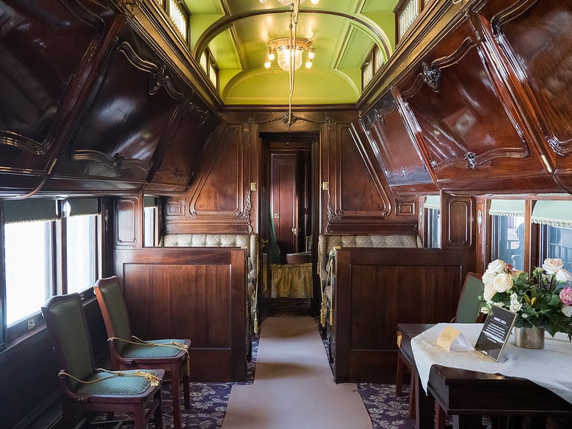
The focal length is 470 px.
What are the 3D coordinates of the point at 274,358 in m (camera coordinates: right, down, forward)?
(-0.12, 1.38, 4.52)

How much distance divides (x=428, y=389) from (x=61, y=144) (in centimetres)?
206

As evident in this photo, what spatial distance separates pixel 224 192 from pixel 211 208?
0.23 meters

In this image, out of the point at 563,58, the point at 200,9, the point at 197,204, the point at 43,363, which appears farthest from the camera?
the point at 197,204

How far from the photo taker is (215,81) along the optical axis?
17.1 feet

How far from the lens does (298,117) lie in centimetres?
540

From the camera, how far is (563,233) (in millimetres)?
2731

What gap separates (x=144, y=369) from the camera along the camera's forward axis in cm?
306

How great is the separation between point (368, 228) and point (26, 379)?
3.68 metres

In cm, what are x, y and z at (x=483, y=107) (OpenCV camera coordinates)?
(95, -51, 231)

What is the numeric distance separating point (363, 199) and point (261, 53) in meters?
1.93

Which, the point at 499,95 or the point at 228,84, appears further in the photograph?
the point at 228,84

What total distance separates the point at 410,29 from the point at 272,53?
1.73m

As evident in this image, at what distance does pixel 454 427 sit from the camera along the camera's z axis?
210cm

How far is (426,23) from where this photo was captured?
8.31 feet

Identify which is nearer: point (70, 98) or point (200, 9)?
point (70, 98)

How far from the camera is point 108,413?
3139 millimetres

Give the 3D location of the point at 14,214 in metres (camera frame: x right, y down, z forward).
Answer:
(-1.50, 0.00, 2.52)

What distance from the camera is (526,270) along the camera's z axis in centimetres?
299

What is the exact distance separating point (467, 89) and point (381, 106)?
5.54 feet

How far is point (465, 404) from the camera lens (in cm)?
198

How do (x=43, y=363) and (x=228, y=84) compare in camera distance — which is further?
(x=228, y=84)

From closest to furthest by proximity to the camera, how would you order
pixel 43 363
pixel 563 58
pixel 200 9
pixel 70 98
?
pixel 563 58
pixel 70 98
pixel 43 363
pixel 200 9
